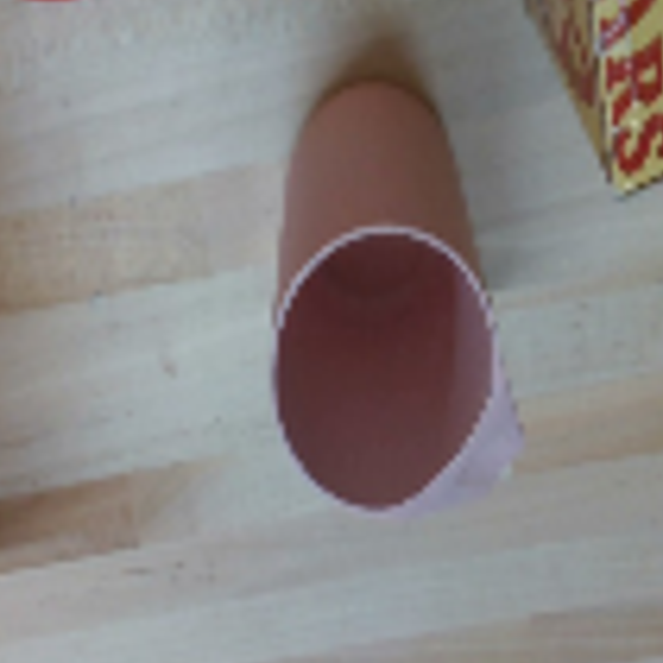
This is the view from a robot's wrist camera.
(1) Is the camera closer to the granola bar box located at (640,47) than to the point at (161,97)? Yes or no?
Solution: yes
